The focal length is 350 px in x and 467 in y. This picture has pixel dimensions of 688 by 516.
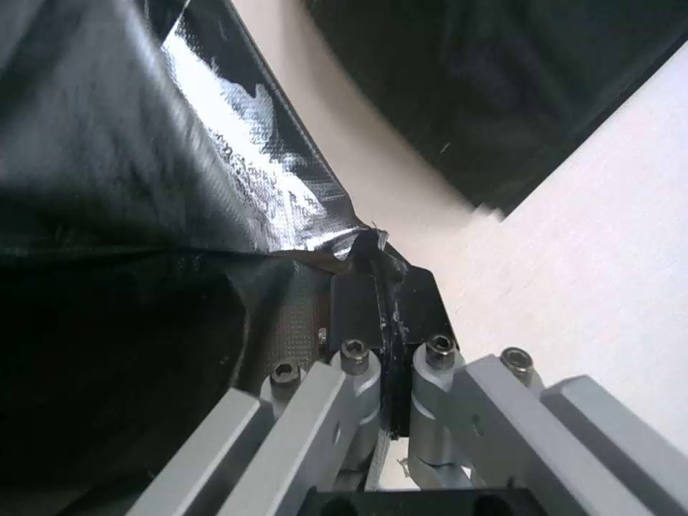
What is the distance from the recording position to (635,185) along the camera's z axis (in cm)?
26.5

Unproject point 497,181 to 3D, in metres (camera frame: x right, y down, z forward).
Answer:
(0.129, -0.049, 0.296)

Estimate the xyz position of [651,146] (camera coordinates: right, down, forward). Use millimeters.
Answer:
(226, -62, 254)

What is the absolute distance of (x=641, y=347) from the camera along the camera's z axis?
0.988 ft

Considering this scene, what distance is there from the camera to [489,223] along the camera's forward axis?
1.071 feet

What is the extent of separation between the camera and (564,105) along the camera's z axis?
25.2 centimetres

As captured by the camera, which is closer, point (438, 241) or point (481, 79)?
point (481, 79)

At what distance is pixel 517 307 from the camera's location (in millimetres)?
341

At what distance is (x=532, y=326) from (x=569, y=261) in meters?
0.061

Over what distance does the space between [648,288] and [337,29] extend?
0.991 ft

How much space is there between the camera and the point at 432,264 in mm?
368

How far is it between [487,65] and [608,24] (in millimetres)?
73

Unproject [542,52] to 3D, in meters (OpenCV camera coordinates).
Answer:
(0.135, -0.107, 0.237)

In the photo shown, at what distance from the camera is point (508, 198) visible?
30.4 cm

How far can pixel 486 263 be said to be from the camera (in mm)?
340

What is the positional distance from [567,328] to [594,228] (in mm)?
78

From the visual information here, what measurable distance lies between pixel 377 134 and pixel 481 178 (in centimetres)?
10.7

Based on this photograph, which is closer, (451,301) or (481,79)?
(481,79)

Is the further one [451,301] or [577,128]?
[451,301]

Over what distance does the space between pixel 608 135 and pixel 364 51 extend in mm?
194

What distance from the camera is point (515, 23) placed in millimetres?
231
